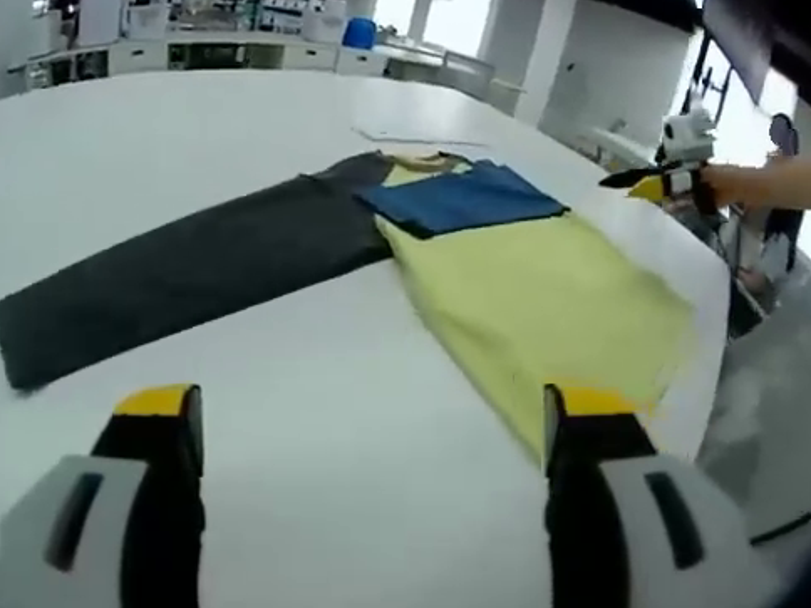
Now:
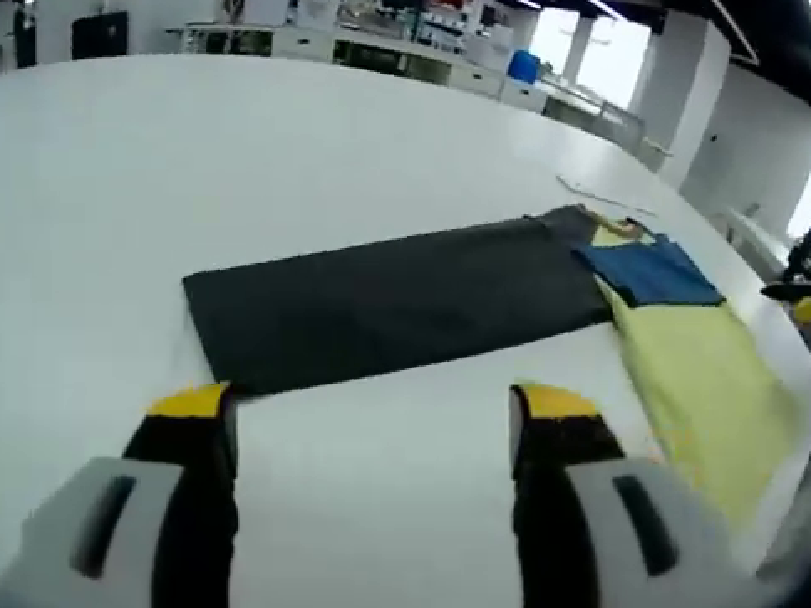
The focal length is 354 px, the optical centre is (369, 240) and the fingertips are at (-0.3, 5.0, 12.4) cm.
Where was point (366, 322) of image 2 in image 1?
[128, 304]
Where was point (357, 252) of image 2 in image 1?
[132, 242]
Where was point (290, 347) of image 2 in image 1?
[64, 341]
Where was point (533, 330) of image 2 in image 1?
[294, 281]
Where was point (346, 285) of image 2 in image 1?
[113, 277]
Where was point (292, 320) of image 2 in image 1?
[67, 319]
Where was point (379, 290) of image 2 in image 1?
[140, 275]
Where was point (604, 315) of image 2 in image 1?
[381, 253]
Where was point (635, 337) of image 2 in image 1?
[416, 268]
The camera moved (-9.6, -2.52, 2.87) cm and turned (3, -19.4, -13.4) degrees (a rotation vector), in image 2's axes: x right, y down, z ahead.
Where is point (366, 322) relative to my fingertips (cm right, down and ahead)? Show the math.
Match in image 1: (128, 304)
Lens distortion: too large to triangulate
Depth by eye ≈ 20.6 cm
Right of the camera = (x - centre x) × depth / focal length = (366 - 369) × 20.6 / 354 = -0.2 cm
Down from the camera = (y - centre y) × depth / focal length = (322 - 240) × 20.6 / 354 = 4.8 cm
Offset = (right, down, depth) - fingertips = (-0.2, 4.8, 20.6) - (-0.3, 5.0, 12.4) = (0.1, -0.2, 8.2) cm
Is that point where the fingertips would close? no
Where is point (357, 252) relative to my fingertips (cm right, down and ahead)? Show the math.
Match in image 1: (132, 242)
Lens distortion: too large to triangulate
Depth by eye ≈ 25.8 cm
Right of the camera = (x - centre x) × depth / focal length = (357 - 369) × 25.8 / 354 = -0.9 cm
Down from the camera = (y - centre y) × depth / focal length = (252 - 240) × 25.8 / 354 = 0.9 cm
Offset = (right, down, depth) - fingertips = (-0.9, 0.9, 25.8) - (-0.3, 5.0, 12.4) = (-0.6, -4.1, 13.4) cm
Is that point where the fingertips would close? no
